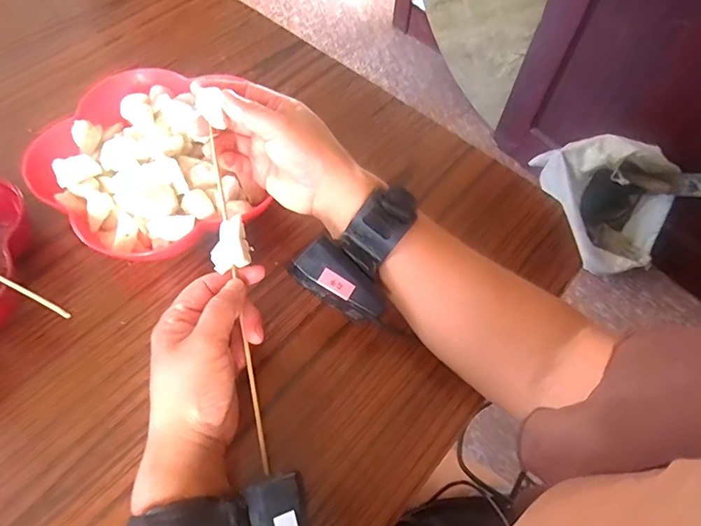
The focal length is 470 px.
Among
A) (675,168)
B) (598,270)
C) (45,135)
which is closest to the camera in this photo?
(45,135)

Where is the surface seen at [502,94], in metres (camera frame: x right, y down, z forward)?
(0.465, -0.516, 1.449)

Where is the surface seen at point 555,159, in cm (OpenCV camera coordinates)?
(47.2, -23.7, 109.1)

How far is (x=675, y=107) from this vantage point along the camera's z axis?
3.671ft

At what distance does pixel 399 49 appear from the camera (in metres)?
1.795

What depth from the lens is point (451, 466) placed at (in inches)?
18.81

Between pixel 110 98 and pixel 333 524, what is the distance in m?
0.408

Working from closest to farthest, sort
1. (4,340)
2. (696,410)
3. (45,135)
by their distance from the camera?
(696,410) → (4,340) → (45,135)

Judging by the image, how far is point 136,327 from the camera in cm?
36.4

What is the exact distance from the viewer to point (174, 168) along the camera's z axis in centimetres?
38.3

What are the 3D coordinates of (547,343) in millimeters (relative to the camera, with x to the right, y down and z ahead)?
(125, 51, 300)

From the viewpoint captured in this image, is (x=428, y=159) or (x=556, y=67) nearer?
(x=428, y=159)

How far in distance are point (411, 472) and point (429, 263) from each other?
0.143 m

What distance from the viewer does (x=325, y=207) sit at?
34.2 cm

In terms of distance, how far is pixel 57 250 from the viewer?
39.4 centimetres

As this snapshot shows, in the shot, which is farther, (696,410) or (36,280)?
(36,280)

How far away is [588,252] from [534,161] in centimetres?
29.1

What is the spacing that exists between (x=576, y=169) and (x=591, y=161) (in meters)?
0.035

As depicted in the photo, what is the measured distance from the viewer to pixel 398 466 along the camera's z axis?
12.70 inches

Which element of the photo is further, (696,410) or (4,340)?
(4,340)

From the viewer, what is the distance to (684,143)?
47.64 inches

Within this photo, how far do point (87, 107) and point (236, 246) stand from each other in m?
0.233

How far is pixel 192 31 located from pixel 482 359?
48.8 cm
